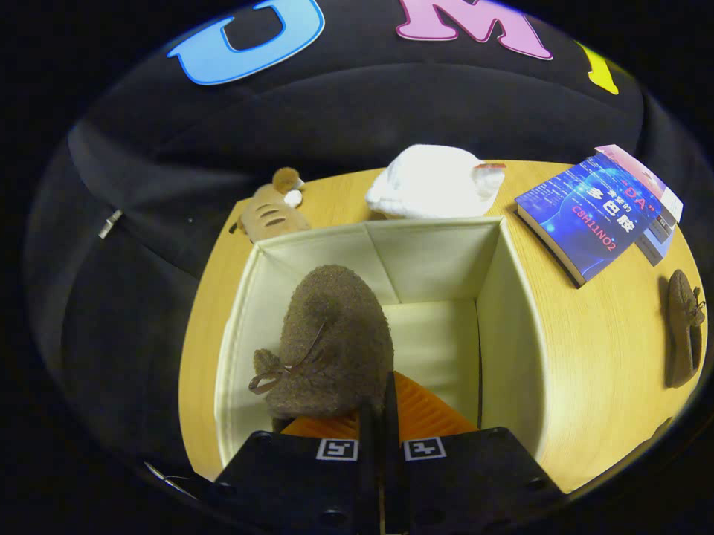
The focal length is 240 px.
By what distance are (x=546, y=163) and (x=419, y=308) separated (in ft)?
1.605

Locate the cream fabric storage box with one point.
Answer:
(504, 297)

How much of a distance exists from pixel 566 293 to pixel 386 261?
9.95 inches

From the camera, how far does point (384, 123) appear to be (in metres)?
0.433

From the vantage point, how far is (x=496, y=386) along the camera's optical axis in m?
0.161

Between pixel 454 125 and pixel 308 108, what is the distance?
0.313 metres

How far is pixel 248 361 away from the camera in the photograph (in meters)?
0.177

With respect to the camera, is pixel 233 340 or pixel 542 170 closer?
pixel 233 340

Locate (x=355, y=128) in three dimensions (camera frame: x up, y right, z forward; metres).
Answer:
(0.344, -0.010, 0.448)

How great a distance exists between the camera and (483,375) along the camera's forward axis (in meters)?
0.210

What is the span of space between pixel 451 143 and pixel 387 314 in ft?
1.514

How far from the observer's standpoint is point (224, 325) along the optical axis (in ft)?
1.313

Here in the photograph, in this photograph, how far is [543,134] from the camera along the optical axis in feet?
1.239

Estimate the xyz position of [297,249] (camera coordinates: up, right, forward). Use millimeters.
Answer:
(20, -56, 226)

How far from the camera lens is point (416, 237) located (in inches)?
7.62

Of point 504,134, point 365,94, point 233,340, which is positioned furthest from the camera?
point 504,134

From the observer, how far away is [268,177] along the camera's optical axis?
57.6 centimetres

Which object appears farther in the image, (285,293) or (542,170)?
(542,170)
